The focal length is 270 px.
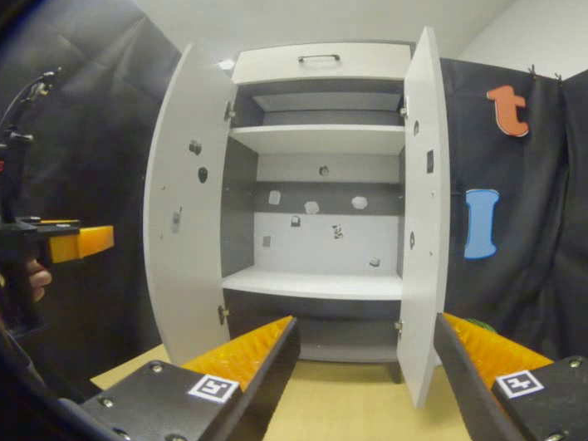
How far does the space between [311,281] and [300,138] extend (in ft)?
1.55

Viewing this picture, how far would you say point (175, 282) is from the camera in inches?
19.97

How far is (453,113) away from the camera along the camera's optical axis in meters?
0.85

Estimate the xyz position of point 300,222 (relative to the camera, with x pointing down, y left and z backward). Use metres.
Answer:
(0.010, -0.021, -0.950)

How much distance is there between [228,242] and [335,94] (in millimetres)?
606

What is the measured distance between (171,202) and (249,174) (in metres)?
0.44

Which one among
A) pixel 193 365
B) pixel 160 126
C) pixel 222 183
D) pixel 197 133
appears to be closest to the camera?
pixel 193 365

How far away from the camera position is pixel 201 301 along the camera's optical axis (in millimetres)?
594

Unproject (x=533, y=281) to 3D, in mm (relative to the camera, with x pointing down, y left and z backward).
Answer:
(333, -1007, -779)

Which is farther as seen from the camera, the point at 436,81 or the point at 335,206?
the point at 335,206

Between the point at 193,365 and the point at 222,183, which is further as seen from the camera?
the point at 222,183

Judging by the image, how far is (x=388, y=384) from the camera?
61.2 cm

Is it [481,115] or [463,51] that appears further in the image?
[463,51]

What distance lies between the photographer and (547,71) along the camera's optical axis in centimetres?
71.8

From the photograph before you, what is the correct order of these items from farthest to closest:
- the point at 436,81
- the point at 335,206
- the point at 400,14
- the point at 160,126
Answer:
1. the point at 400,14
2. the point at 335,206
3. the point at 160,126
4. the point at 436,81

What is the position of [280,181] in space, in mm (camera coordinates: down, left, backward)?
(-159, 53, -963)

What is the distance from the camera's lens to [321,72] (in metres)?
0.63

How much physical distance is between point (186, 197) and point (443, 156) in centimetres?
50.8

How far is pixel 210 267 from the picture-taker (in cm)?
65.6

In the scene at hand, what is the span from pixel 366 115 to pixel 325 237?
52.1 cm

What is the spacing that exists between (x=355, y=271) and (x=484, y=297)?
1.955ft

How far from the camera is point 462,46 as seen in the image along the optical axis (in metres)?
1.76

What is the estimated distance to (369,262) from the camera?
2.924 ft
